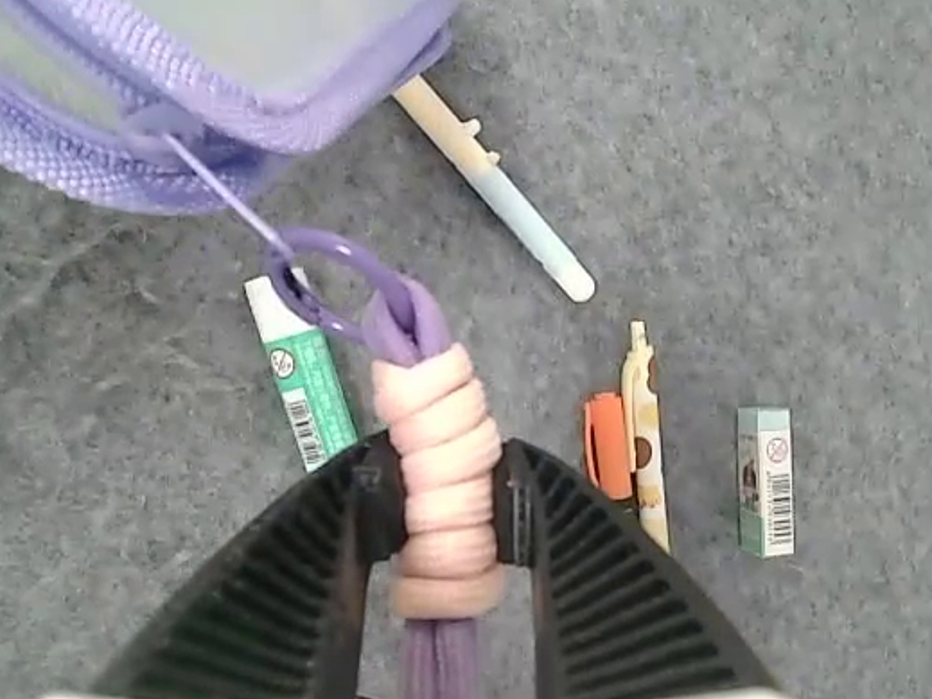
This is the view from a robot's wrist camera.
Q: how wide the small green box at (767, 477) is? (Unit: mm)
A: Just about 21 millimetres.
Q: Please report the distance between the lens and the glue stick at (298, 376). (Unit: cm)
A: It's roughly 26.2 centimetres from the lens.
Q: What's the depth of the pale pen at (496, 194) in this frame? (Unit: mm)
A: 295 millimetres or so.
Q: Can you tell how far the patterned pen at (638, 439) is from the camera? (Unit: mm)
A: It's 315 millimetres away.
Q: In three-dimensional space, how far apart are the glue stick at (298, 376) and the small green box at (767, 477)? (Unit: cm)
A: I get 19.0 centimetres.
